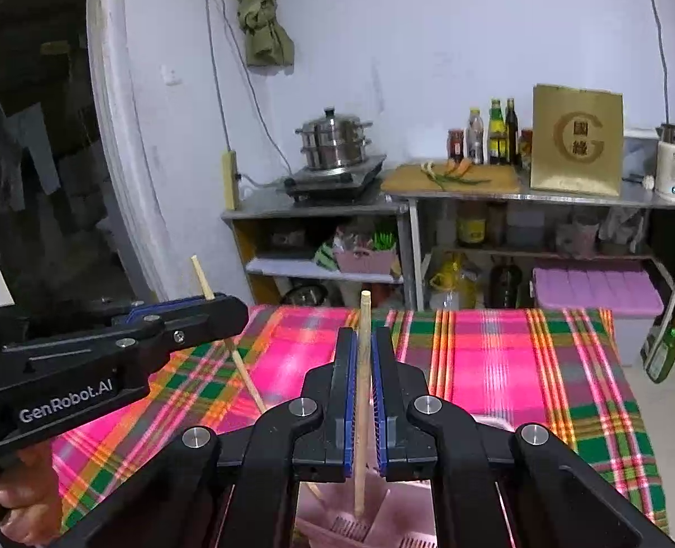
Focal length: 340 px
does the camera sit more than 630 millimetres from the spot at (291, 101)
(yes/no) Yes.
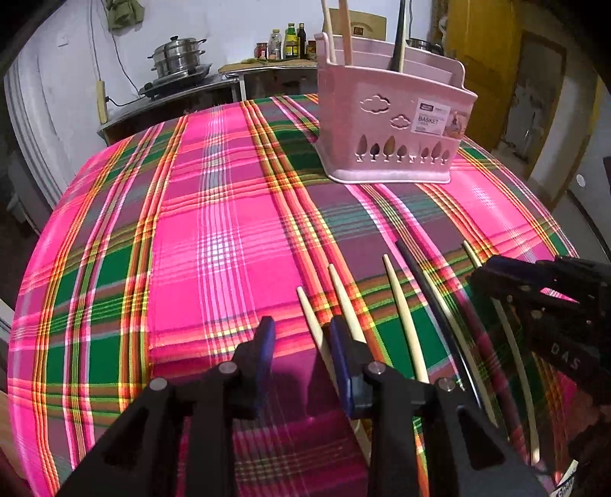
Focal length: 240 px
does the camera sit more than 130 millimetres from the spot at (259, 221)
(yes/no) Yes.
